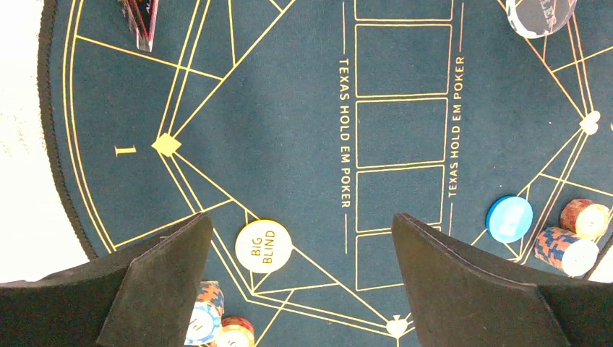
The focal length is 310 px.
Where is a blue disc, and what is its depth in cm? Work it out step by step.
Position in the image: (509, 215)
Edges: (492, 236), (527, 201)
Apparent span = sqrt((527 - 492)^2 + (236 - 201)^2) = 49 px
Physical span: about 5.1 cm
Depth = focal length * physical span / apparent span = 310 * 5.1 / 49 = 32.3 cm
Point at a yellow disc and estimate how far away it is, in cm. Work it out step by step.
Position in the image: (262, 247)
Edges: (243, 266), (283, 227)
Apparent span = sqrt((283 - 243)^2 + (266 - 227)^2) = 56 px
Physical span: about 5.1 cm
Depth = focal length * physical span / apparent span = 310 * 5.1 / 56 = 28.2 cm
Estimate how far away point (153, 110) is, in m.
0.247
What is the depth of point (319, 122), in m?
0.271
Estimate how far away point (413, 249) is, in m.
0.121
